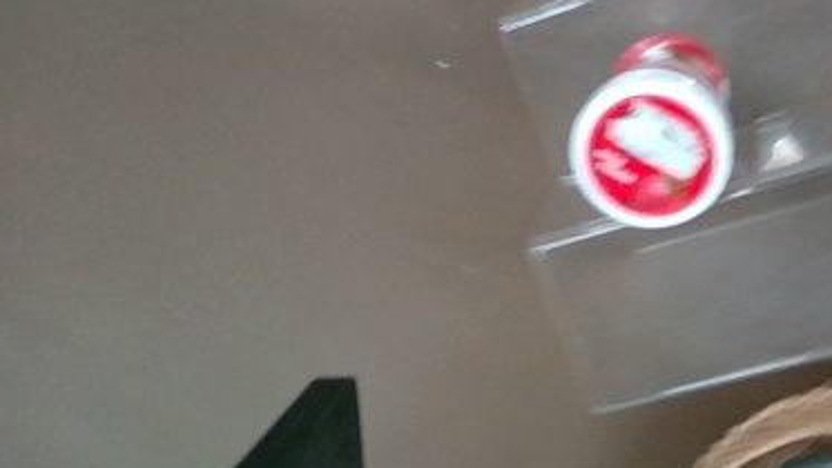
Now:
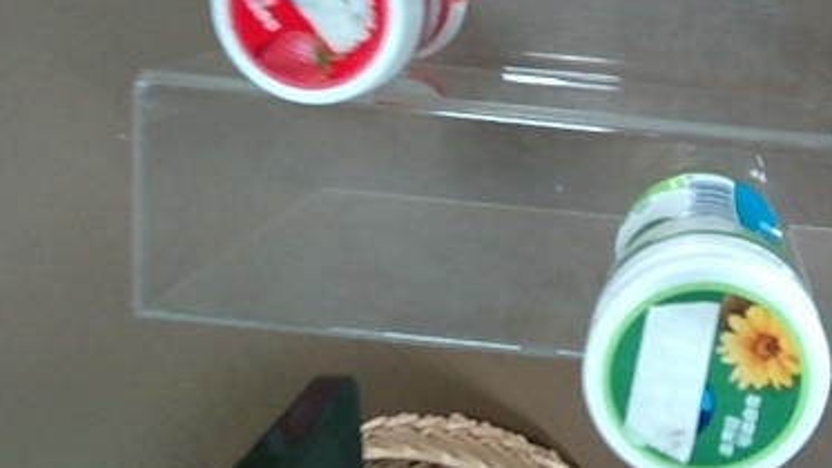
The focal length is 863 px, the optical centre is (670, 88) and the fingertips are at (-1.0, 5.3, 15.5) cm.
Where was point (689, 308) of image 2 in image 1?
out of view
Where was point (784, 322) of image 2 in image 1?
out of view
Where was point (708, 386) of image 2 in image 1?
out of view
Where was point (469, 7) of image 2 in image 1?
[731, 82]
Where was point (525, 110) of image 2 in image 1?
[829, 158]
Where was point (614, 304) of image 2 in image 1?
out of view
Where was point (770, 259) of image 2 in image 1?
out of view
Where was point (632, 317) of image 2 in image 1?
out of view
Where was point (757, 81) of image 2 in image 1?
out of view
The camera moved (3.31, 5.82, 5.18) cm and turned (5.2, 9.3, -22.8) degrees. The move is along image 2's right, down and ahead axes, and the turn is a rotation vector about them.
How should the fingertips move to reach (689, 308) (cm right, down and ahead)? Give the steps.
Match in image 1: out of view, so can't triangulate
Estimated depth ≈ 18.3 cm
Right of the camera = (x - centre x) · depth / focal length = (689 - 670) · 18.3 / 863 = 0.4 cm
Down from the camera = (y - centre y) · depth / focal length = (308 - 88) · 18.3 / 863 = 4.7 cm
Offset = (right, down, depth) - fingertips = (0.4, 4.7, 18.3) - (-1.0, 5.3, 15.5) = (1.4, -0.6, 2.8) cm
Between the fingers? no
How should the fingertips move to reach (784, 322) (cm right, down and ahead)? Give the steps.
Match in image 1: out of view, so can't triangulate
Estimated depth ≈ 18.3 cm
Right of the camera = (x - centre x) · depth / focal length = (784 - 670) · 18.3 / 863 = 2.4 cm
Down from the camera = (y - centre y) · depth / focal length = (322 - 88) · 18.3 / 863 = 5.0 cm
Offset = (right, down, depth) - fingertips = (2.4, 5.0, 18.3) - (-1.0, 5.3, 15.5) = (3.4, -0.3, 2.8) cm
Between the fingers? no
